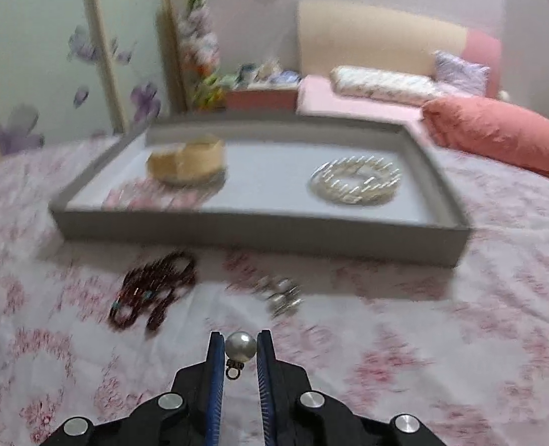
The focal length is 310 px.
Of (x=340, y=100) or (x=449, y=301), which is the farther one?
(x=340, y=100)

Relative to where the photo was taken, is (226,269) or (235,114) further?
(235,114)

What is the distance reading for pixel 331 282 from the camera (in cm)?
19.1

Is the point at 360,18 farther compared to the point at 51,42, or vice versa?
the point at 360,18

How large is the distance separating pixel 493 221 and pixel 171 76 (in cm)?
225.2

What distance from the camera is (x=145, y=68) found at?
1650 mm

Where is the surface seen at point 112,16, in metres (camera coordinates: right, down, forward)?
(-0.804, -1.151, 1.217)

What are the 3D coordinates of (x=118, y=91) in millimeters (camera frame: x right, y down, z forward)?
(-801, -735, 1405)

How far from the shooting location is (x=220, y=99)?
198.3cm

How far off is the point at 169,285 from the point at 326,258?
10.6 centimetres

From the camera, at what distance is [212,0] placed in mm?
1758

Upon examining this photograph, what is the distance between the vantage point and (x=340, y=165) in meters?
0.302

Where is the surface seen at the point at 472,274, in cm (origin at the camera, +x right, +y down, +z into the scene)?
(14.8, 3.2, 19.4)

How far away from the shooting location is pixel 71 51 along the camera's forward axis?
3.375 feet

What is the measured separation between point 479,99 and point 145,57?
5.980 feet

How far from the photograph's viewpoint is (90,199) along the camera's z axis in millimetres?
270

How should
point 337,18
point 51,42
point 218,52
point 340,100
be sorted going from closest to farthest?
point 51,42 < point 340,100 < point 337,18 < point 218,52

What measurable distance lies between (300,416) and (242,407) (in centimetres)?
7.8

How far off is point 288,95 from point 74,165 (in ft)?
5.435

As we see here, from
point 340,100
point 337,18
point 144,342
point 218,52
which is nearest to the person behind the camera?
point 144,342

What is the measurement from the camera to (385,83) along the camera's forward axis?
1.598 meters

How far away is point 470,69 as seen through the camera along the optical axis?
162.9 cm

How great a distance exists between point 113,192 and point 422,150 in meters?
0.309
